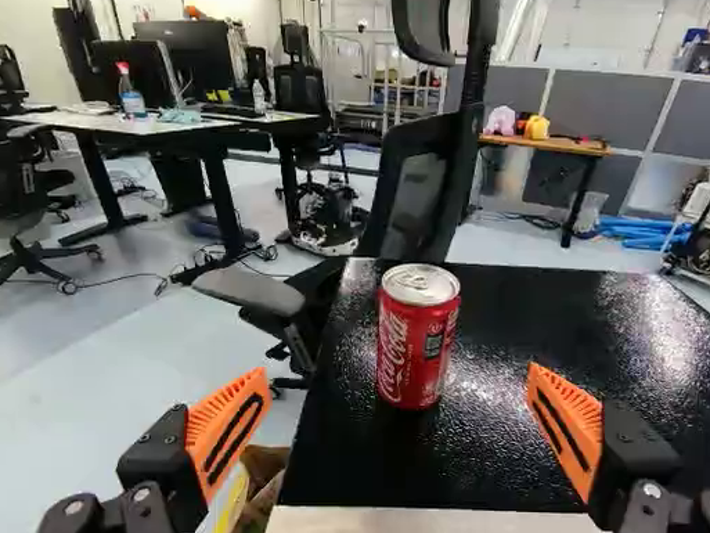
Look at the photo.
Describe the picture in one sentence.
An orange-fingered gripper is open around a red Coca-Cola can on a black tabletop, with desks, monitors and office chairs in the room behind.

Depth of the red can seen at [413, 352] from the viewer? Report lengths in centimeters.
Looks like 22.4 cm.

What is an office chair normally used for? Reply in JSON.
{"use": "sitting at a desk"}

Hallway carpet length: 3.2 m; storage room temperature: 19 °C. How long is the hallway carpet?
The hallway carpet is 3.2 m long.

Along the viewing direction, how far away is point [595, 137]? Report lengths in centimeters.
That's 252.1 cm.

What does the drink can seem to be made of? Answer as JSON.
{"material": "metal"}

